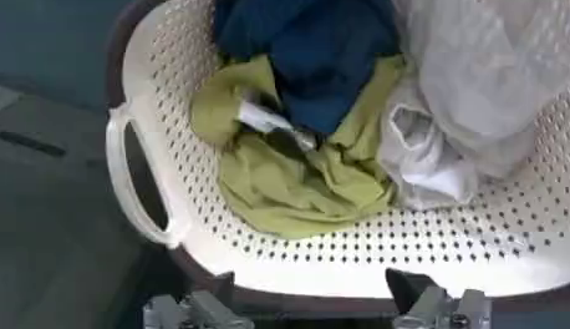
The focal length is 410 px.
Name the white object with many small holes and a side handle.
A laundry basket
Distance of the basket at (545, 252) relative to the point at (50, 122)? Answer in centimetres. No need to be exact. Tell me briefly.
The distance is about 54cm.
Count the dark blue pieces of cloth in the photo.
There is one dark blue piece of cloth.
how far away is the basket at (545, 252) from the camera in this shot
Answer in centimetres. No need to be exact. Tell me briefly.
Roughly 37cm from the viewpoint.
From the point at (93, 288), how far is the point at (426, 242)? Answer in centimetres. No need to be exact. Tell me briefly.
32cm or so.
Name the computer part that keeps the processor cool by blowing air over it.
A cooling fan
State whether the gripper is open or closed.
It is open
